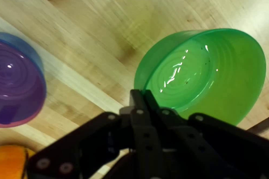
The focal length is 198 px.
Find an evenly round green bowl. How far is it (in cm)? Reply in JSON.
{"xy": [200, 75], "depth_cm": 21.4}
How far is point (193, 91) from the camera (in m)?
0.223
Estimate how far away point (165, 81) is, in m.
0.212
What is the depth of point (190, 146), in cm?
8.9
